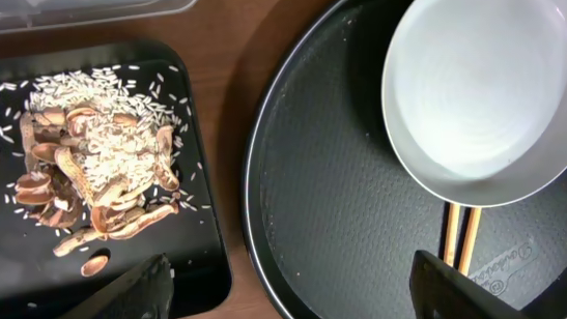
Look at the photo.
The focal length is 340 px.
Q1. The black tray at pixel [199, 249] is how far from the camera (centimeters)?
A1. Around 27.1 cm.

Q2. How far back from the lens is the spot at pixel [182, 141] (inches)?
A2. Close to 9.9 in.

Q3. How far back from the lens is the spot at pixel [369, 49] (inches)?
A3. It's about 10.0 in away.

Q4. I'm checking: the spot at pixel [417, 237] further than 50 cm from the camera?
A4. No

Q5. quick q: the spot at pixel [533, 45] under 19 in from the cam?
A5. Yes

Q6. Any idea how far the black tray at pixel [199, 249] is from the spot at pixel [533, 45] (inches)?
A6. The distance is about 12.3 in.

